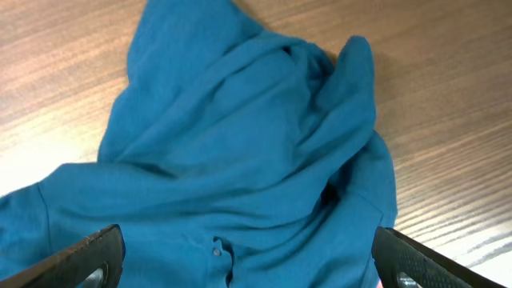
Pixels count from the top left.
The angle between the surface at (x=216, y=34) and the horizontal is 11 deg.
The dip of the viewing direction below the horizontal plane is 77 deg.
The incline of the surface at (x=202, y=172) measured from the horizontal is 25 deg.
